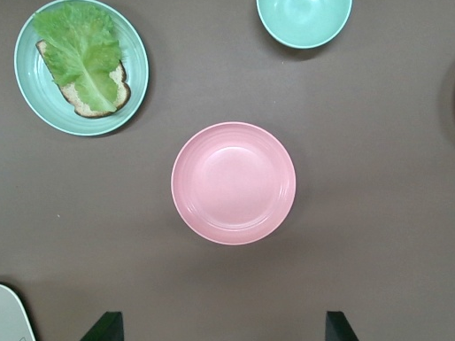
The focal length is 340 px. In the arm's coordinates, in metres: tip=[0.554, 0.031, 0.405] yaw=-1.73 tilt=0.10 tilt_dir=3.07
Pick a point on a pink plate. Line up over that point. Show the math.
Pink plate: at (234, 182)
Where the gripper would land: (238, 180)
Gap right in the image ≈ -0.007 m
Gap up in the image ≈ -0.002 m
Image right, in the arm's axes = (cos(yaw), sin(yaw)) = (cos(-1.73), sin(-1.73)) = (-0.159, -0.987)
Image up, in the arm's axes = (-sin(yaw), cos(yaw)) = (0.987, -0.159)
Move = gap right · image right + gap up · image up = -0.007 · (-0.159, -0.987) + (-0.002) · (0.987, -0.159) = (-0.001, 0.007) m
Goal = tip + move = (0.554, 0.031) + (-0.001, 0.007) = (0.553, 0.038) m
Length of the move = √((-0.001)² + 0.007²) = 0.007 m
Lined up to begin with (within 0.02 m)? 0.007 < 0.02, so yes
